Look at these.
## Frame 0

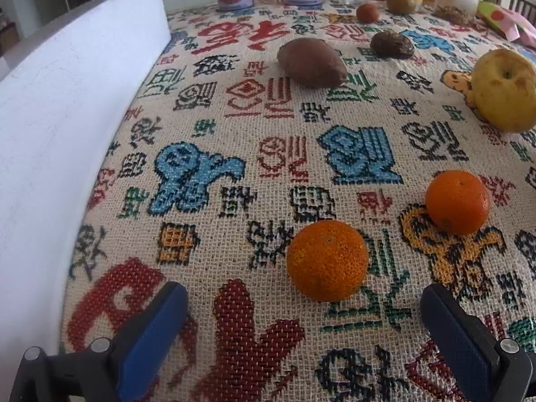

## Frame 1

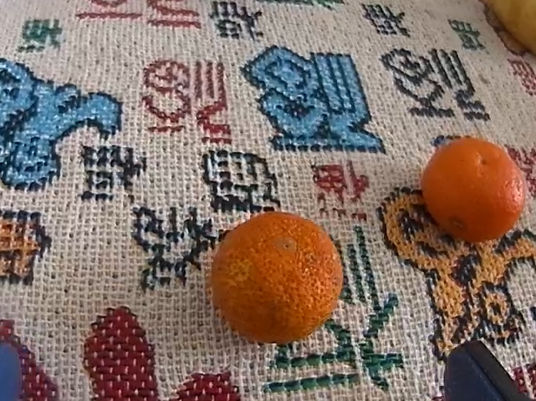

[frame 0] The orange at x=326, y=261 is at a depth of 9.7cm.
